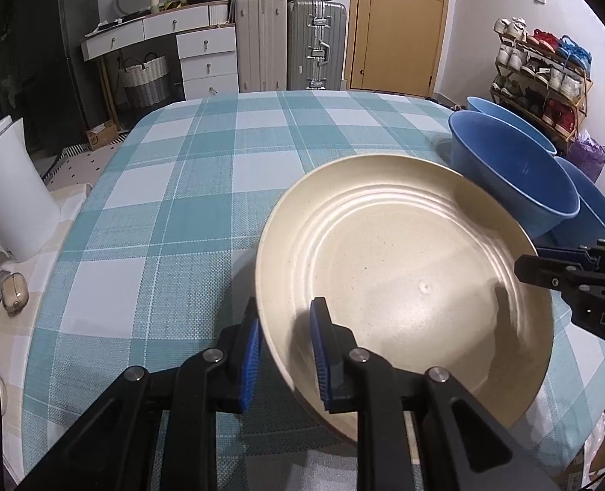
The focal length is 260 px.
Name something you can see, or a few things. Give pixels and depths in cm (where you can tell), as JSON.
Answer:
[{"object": "big ridged plate", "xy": [405, 284], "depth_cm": 17.6}, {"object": "white kettle", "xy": [4, 191]}]

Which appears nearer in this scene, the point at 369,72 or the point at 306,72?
the point at 306,72

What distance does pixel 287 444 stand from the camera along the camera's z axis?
0.134 m

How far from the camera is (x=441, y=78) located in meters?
2.341

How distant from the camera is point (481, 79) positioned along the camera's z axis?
1.781 metres

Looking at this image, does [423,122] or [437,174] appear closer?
[437,174]

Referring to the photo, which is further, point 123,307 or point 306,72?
point 306,72

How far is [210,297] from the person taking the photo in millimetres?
201

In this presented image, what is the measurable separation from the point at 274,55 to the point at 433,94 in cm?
207.2

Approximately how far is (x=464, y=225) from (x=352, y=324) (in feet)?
0.472

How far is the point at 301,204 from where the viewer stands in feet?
0.576

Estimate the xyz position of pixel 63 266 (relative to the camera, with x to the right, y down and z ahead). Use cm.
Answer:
(-26.0, 2.7, 19.8)

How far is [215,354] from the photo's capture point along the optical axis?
0.251ft

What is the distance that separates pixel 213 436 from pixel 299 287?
11.0cm

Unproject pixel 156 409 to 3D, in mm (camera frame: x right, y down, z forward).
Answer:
(-42, 50, 58)

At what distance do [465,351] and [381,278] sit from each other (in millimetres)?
85

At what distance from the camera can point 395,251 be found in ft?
0.611

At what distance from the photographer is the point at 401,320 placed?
0.534 feet
